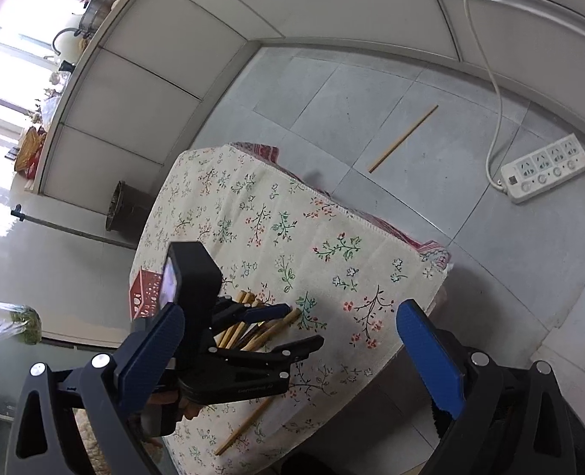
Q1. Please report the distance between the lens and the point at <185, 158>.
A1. 63 centimetres

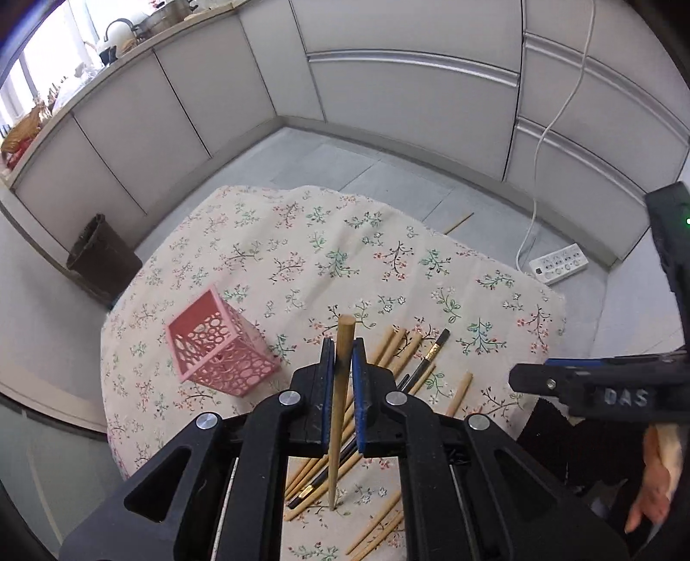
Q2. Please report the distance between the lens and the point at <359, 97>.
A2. 77 centimetres

